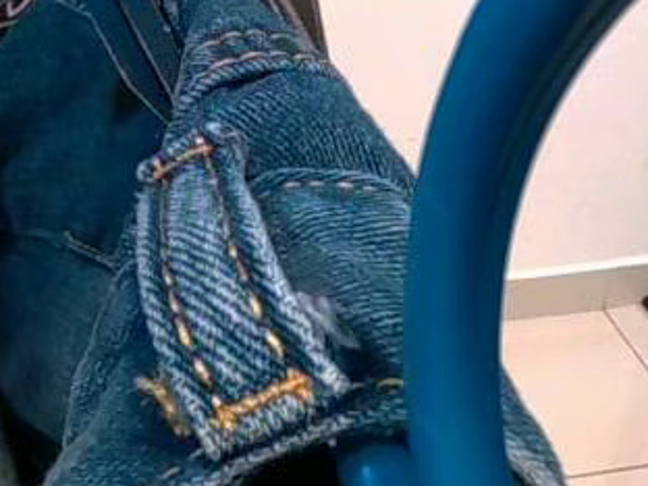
The scene depth at the spot at pixel (x=260, y=264) is 8.3 centimetres.
The distance from the camera to the spot at pixel (x=445, y=100) comes out to 6.3 centimetres.
The range from the camera to the spot at pixel (x=190, y=435) is 7.3 centimetres.
